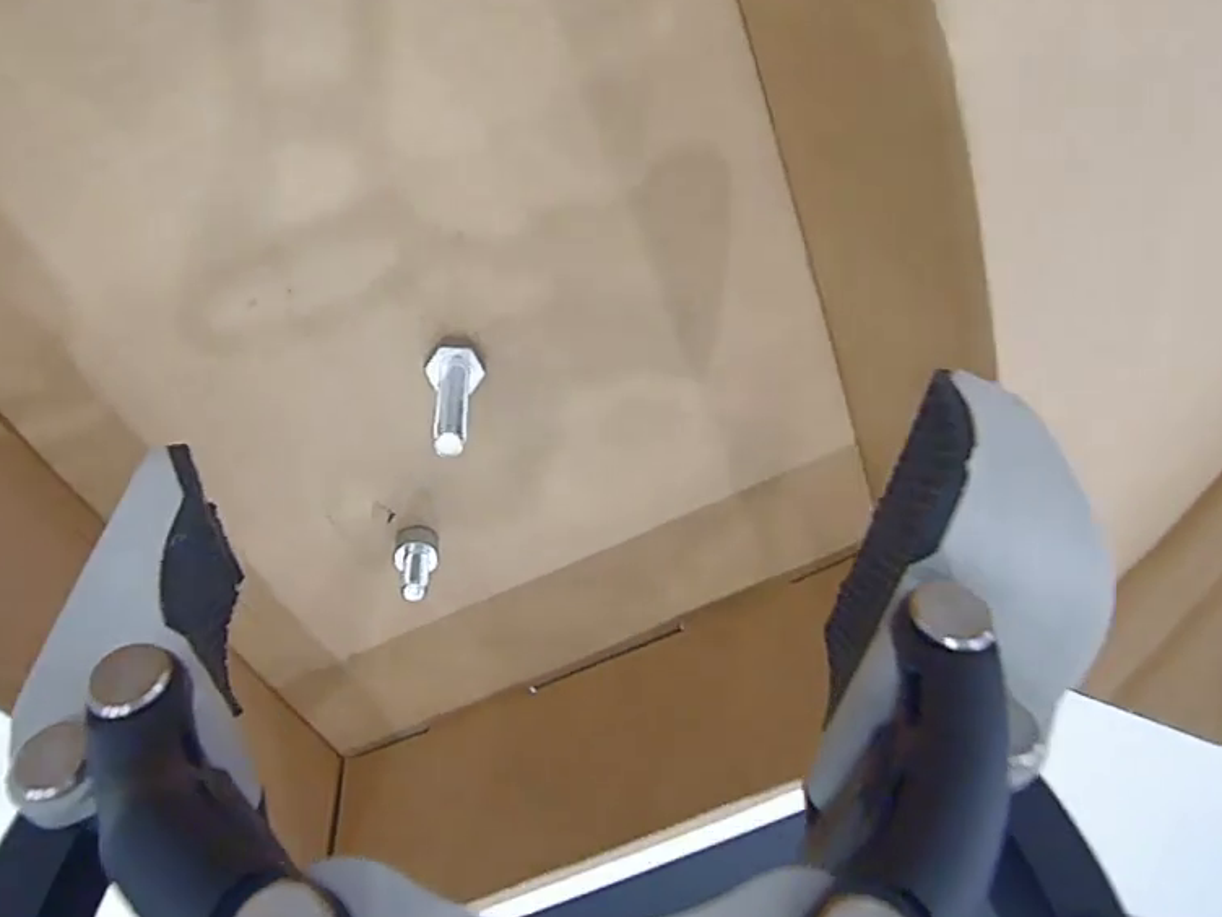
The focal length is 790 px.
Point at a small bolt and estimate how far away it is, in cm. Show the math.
Position in the image: (452, 371)
Edges: (455, 340), (455, 456)
Apparent size = 456 - 340 = 116 px
True size ≈ 2.9 cm
Depth = focal length × true size / apparent size = 790 × 2.9 / 116 = 19.8 cm
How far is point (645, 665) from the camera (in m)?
0.25
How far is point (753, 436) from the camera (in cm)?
22.4
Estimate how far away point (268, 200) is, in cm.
17.7
